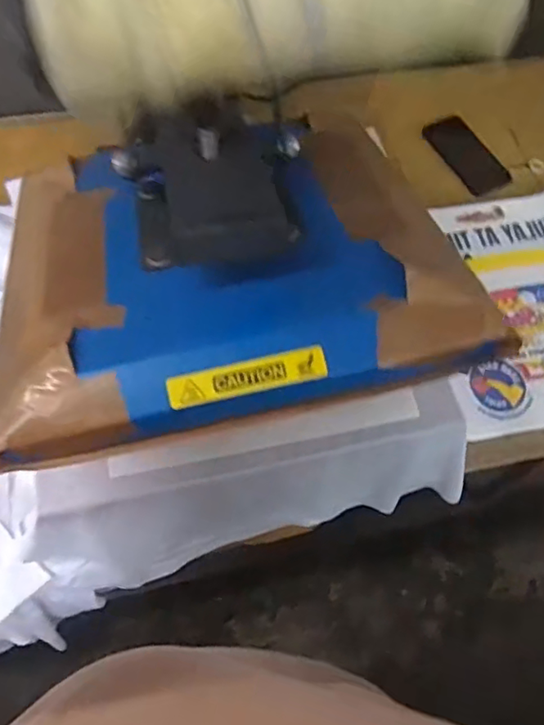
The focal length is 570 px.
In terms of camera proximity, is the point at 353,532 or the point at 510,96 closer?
the point at 510,96

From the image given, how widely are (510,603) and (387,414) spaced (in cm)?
107.9

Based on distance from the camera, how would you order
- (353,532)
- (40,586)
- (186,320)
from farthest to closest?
1. (353,532)
2. (40,586)
3. (186,320)

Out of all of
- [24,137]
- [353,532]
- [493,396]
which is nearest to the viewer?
[493,396]

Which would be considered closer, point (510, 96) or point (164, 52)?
point (164, 52)

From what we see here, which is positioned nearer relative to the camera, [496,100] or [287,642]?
[496,100]

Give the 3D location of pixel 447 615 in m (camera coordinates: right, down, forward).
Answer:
(0.461, 0.668, 1.510)

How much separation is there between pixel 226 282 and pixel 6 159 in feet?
2.289

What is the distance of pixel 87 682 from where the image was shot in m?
0.290

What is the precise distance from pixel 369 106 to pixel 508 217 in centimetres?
31.5

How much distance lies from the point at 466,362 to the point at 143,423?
236mm

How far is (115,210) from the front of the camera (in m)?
0.524

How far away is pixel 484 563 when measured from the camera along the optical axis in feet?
4.773

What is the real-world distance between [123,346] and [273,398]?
0.115 meters

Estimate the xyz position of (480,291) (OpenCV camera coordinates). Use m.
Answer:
(0.159, -0.054, 0.435)

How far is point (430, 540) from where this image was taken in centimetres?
140.2

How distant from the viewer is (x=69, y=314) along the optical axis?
424 mm

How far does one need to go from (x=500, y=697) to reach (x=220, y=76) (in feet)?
5.318

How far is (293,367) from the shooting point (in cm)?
39.9

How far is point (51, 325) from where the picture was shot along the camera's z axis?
419 mm

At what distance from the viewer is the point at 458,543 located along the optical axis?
1.507 m

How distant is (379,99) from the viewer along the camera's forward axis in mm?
1002

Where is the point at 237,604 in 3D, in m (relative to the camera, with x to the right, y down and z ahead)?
(-0.080, 0.562, 1.329)
